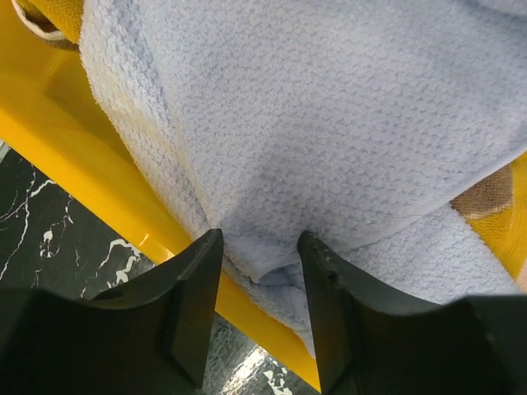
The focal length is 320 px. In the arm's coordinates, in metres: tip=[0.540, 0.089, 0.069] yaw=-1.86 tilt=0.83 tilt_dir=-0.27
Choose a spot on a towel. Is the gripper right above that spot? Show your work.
Towel: pixel (333, 118)
Going straight down, the gripper lands at: (260, 242)
Error right in the picture ≈ 0.031 m
Error up in the picture ≈ 0.054 m
Picture right, in the arm's axes = (cos(yaw), sin(yaw)) = (cos(-1.86), sin(-1.86)) = (-0.285, -0.958)
Picture up, in the arm's axes = (-sin(yaw), cos(yaw)) = (0.958, -0.285)
Move = error right × picture right + error up × picture up = 0.031 × (-0.285, -0.958) + 0.054 × (0.958, -0.285) = (0.043, -0.045) m
Goal = tip + move = (0.540, 0.089) + (0.043, -0.045) = (0.583, 0.044) m
Length of the move = √(0.043² + (-0.045)²) = 0.062 m
Lined up (within 0.02 m)? 0.062 ≥ 0.02, so no
